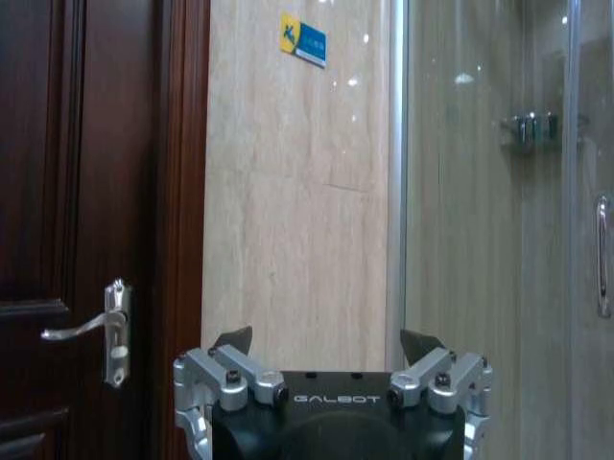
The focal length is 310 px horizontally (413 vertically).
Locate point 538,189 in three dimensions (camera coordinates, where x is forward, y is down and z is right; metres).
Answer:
(0.592, -0.058, 0.427)

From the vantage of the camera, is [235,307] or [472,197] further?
[472,197]

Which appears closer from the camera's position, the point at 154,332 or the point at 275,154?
the point at 154,332

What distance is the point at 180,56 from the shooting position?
21.35 inches

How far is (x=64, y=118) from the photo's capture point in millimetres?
532

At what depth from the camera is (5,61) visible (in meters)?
0.496

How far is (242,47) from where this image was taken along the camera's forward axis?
622mm

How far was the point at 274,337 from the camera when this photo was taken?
2.078 feet

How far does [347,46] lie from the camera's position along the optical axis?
78.5 centimetres

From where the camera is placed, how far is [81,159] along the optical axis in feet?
1.775

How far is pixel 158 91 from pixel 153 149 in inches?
3.19

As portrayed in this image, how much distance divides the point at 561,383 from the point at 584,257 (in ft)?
0.555

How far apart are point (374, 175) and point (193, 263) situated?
1.608ft

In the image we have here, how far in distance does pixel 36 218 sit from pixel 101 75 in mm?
215

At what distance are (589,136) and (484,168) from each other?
0.579 feet

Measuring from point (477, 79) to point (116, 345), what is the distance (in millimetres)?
842

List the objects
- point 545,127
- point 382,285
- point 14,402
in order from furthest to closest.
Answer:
1. point 382,285
2. point 545,127
3. point 14,402

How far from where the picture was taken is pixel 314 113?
0.716 meters

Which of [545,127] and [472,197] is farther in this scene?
[472,197]

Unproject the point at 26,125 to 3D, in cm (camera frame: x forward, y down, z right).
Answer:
(50.5, -12.9, -47.1)

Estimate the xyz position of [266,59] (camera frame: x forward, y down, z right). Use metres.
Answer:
(0.650, -0.267, -0.100)

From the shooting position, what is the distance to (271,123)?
2.134 feet

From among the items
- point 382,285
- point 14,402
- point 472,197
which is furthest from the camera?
point 382,285
